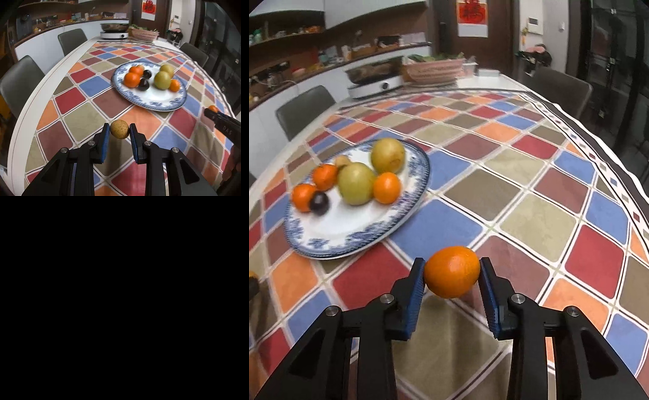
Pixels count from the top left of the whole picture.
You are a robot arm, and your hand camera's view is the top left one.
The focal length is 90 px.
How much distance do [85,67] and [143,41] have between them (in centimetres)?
58.0

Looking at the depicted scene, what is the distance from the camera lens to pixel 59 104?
0.189 m

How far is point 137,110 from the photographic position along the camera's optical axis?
7.35 inches

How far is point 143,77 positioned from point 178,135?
0.598 ft

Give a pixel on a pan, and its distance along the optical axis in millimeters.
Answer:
[114,27], 539 millimeters

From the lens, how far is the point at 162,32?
1643 millimetres

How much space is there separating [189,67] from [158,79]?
1.163 feet

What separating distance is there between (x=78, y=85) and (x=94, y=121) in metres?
0.123

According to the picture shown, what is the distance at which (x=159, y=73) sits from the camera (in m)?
0.211

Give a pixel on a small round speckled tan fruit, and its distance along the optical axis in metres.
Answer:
(120,129), 0.113 metres

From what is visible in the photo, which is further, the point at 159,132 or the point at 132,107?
the point at 132,107

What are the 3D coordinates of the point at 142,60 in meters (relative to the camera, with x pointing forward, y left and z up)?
(0.354, -0.096, 0.180)

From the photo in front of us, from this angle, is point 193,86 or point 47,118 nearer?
point 47,118

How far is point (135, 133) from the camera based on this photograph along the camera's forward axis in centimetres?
9.7

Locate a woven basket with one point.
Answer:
[144,34]

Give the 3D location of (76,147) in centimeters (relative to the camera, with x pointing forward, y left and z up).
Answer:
(13.1, 7.3, -7.6)

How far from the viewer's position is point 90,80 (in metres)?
0.248

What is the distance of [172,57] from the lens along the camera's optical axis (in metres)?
0.436

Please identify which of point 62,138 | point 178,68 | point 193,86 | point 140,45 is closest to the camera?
point 62,138

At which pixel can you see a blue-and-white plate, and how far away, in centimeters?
[162, 104], 18.6 centimeters

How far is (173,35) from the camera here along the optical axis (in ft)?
4.408
